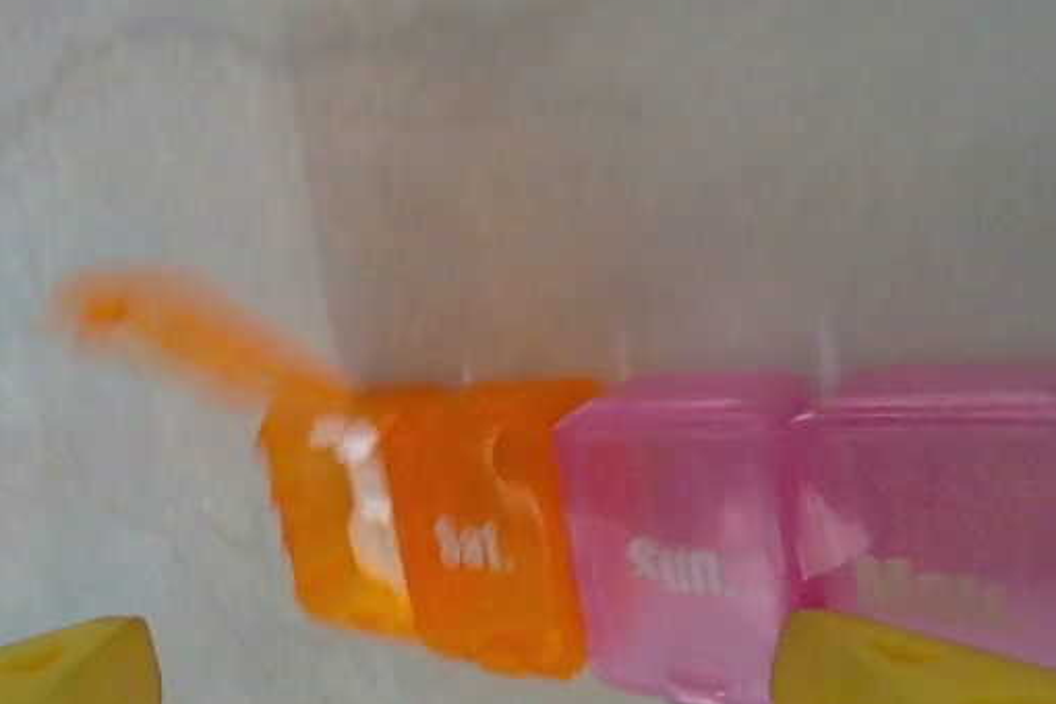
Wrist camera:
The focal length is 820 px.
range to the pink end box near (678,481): 10 cm
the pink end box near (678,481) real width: 3 cm
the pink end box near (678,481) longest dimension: 4 cm
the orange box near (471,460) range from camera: 12 cm
